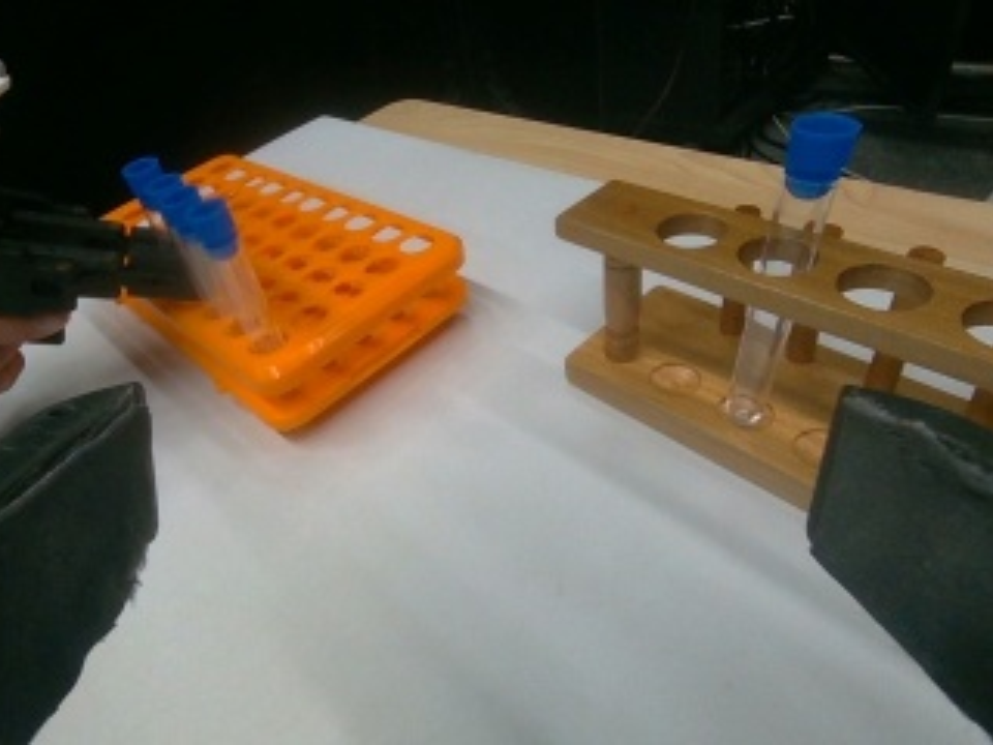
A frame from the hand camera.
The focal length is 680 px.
The side of the image the blue cap at x=826, y=131 must move toward to reach the orange rack at x=355, y=265 is the left.
compared to the test tube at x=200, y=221, the orange rack at x=355, y=265 is more to the right in this shot.
the blue cap at x=826, y=131 is the destination; in depth from the camera, the orange rack at x=355, y=265 goes closer
the on-screen vertical direction for getting the blue cap at x=826, y=131 to the orange rack at x=355, y=265 is down
